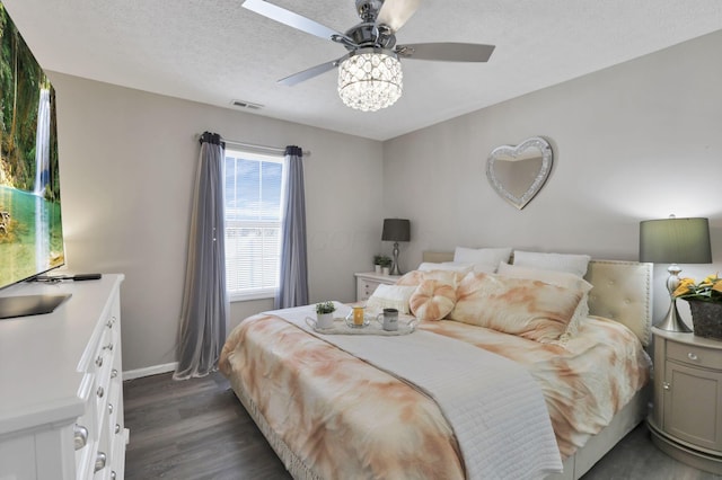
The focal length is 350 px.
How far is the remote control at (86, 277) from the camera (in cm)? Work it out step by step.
Edge pixels: (71, 278), (102, 276)
Actual size across the view ≈ 17.9 cm
Size in pixels = √((102 - 71)² + (278 - 276)²) = 31 px
Depth = focal length × actual size / size in pixels = 350 × 17.9 / 31 = 202.1 cm
